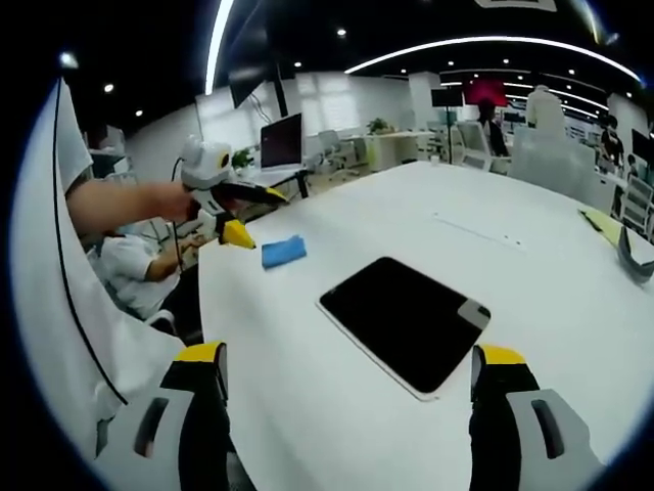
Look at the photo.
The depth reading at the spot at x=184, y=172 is 24.8 cm.
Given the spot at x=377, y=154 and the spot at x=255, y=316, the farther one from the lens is the spot at x=377, y=154.
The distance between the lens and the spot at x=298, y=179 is 98.6 cm.
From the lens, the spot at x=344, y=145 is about 417.2 cm away.
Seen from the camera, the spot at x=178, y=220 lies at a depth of 29.9 cm.
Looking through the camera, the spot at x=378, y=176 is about 93.7 cm away.
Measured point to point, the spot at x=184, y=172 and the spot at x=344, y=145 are 445.1 cm apart.
